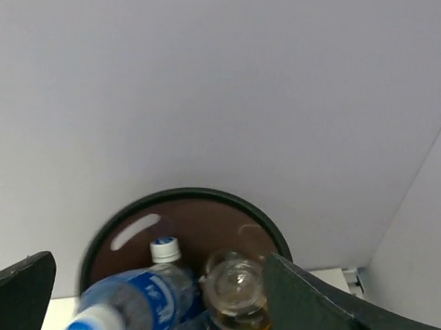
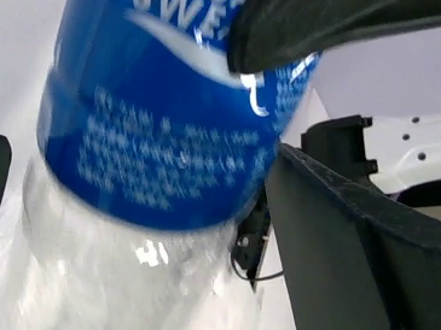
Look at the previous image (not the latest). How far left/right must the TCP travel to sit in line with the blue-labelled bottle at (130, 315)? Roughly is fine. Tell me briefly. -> Maybe 2 cm to the left.
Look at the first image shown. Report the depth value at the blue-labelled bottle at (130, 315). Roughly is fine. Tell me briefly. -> Close to 23 cm.
